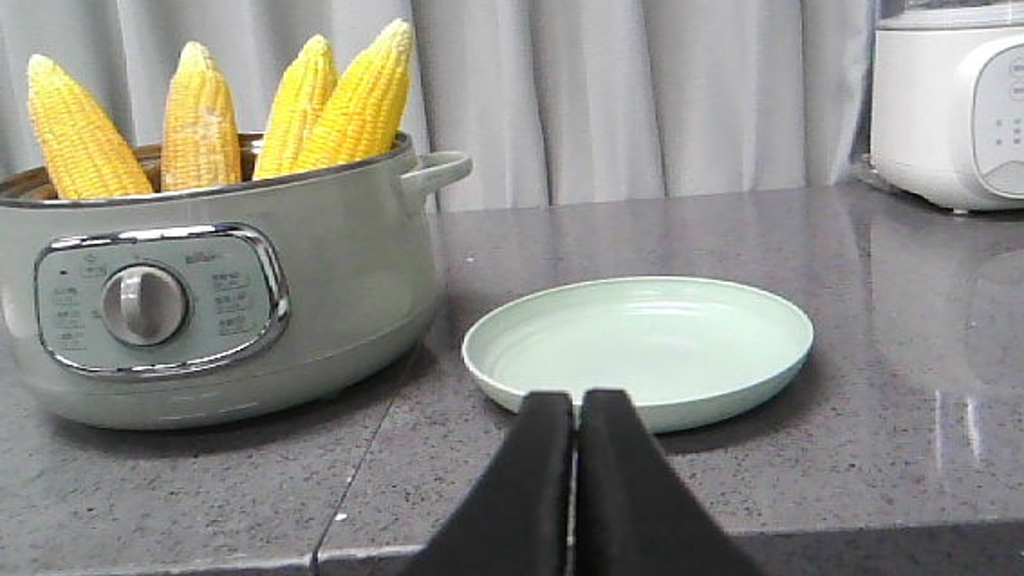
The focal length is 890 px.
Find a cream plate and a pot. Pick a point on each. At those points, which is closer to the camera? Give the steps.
Cream plate: at (699, 349), depth ≈ 53.5 cm
Pot: at (226, 304), depth ≈ 44.9 cm
Compare the depths: 44.9 < 53.5
Closer to the camera: pot
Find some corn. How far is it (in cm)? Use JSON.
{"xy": [91, 161], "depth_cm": 54.8}
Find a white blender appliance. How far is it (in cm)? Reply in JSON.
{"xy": [1008, 96], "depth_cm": 75.7}
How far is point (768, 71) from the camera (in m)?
0.96
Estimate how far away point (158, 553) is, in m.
0.39
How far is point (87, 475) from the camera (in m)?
0.46
